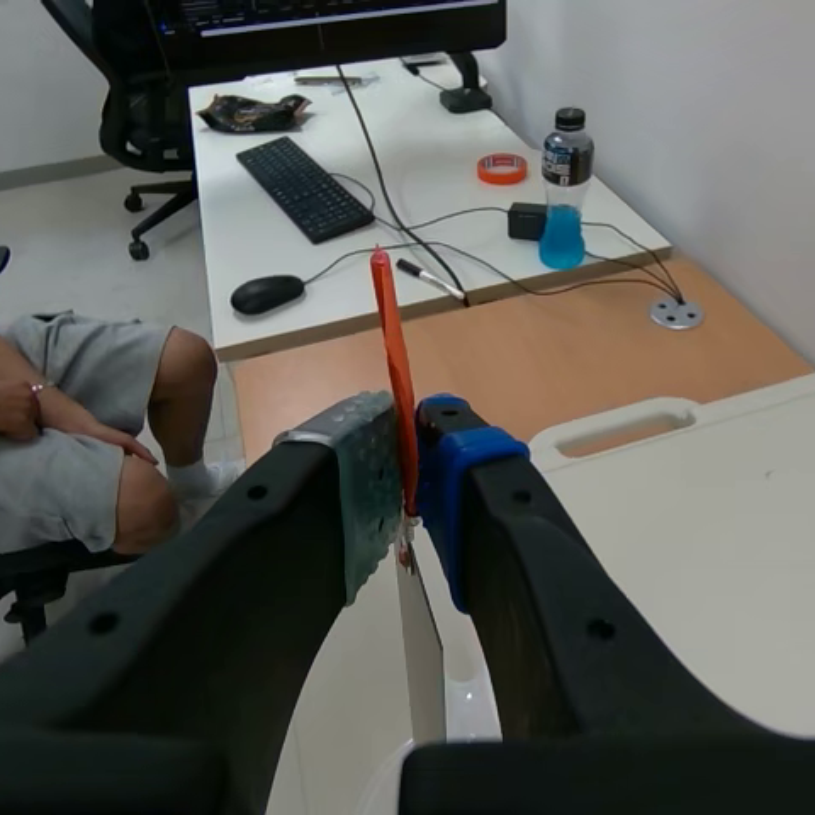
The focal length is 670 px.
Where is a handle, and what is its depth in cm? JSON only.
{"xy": [552, 445], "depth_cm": 46.6}
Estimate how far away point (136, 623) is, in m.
0.064
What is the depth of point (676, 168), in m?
0.978
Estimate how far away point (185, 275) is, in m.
2.305
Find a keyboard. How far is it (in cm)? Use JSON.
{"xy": [299, 185], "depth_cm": 117.8}
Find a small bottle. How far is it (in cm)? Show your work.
Position in the image: (571, 148)
Edges: (564, 269), (570, 108)
Apparent span = √((570 − 564)² + (269 − 108)²) = 161 px
Physical span ≈ 22.4 cm
Distance = focal length × physical span ÷ apparent span = 670 × 22.4 ÷ 161 = 93.2 cm
